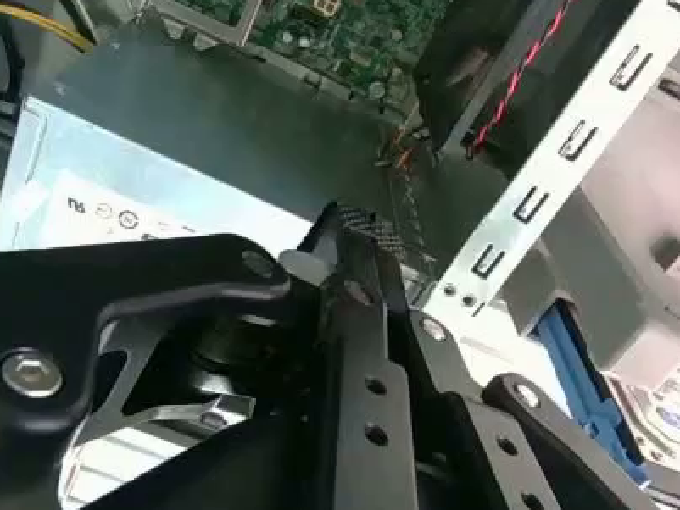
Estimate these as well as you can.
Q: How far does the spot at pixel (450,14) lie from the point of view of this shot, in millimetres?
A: 304 millimetres from the camera.
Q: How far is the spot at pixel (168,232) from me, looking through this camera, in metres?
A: Somewhere near 0.220 metres.
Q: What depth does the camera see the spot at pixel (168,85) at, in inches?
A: Estimated at 10.0 inches.
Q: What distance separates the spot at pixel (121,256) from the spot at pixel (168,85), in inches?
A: I get 6.8 inches.
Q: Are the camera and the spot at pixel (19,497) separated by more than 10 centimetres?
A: no
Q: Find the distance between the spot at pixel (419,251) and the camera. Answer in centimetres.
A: Estimated at 23.2 centimetres.
